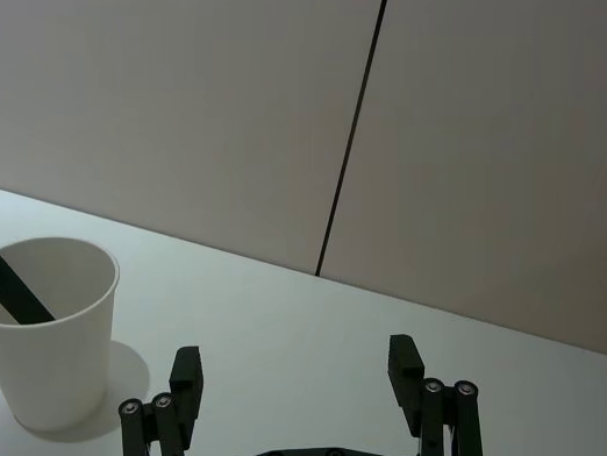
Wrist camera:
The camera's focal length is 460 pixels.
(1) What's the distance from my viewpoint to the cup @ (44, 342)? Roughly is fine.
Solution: 25 cm
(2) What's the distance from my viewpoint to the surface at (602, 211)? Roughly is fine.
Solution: 41 cm
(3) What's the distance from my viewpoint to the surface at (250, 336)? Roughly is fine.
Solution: 42 cm
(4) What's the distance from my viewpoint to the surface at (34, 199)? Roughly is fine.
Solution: 53 cm
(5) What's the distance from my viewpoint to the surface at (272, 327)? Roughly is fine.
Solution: 43 cm
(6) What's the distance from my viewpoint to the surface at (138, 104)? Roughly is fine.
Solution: 45 cm
